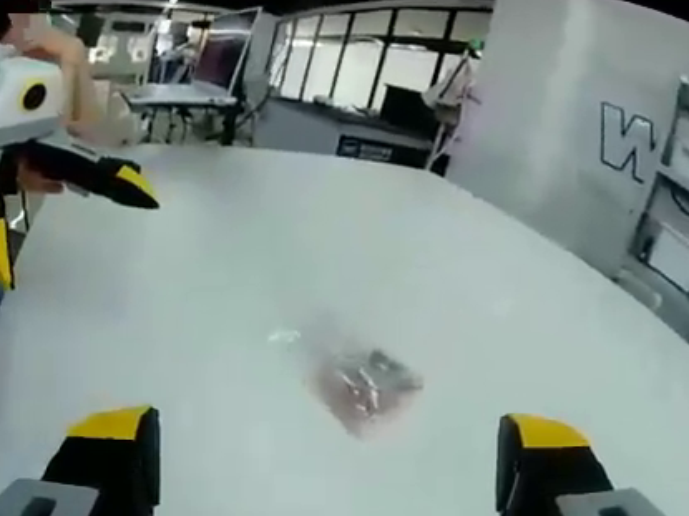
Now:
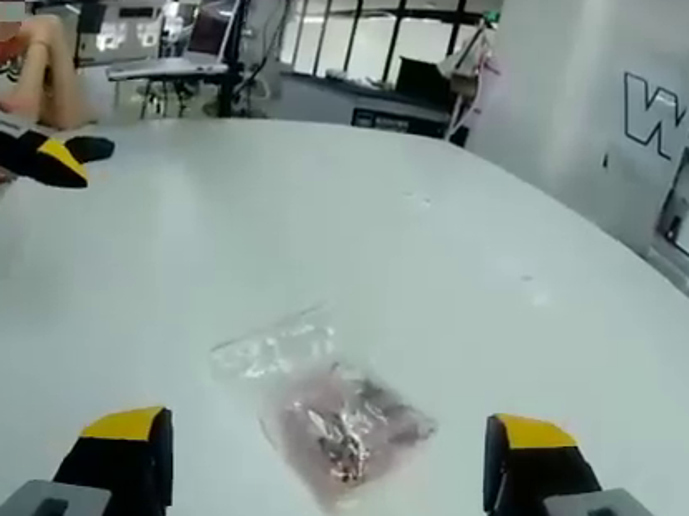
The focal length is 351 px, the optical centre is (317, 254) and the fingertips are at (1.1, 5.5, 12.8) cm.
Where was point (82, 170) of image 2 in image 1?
[154, 194]
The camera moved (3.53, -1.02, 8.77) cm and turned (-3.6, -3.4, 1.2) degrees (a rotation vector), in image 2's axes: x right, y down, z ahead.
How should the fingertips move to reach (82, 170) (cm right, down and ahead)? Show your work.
In image 1: (154, 194)
Lens distortion: too large to triangulate
Depth ≈ 21.6 cm
Right of the camera ≈ -17.8 cm
Down from the camera ≈ -6.4 cm
From the fingertips = (right, down, depth) - fingertips = (-17.8, -6.4, 21.6) - (1.1, 5.5, 12.8) = (-18.9, -11.9, 8.8) cm
Would closing now pinch that exact spot? no
